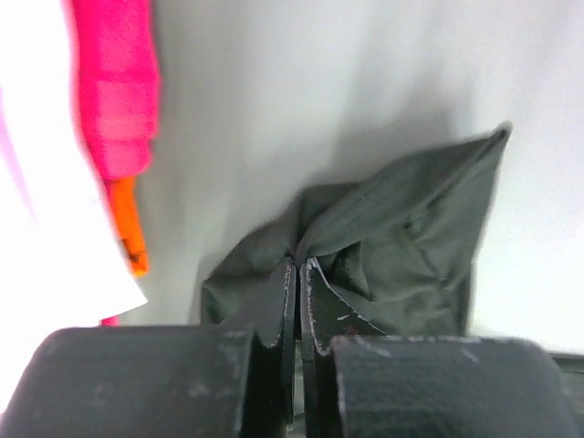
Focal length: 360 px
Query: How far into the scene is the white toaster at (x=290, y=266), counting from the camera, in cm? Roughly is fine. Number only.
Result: No white toaster visible
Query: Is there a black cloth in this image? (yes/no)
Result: Yes
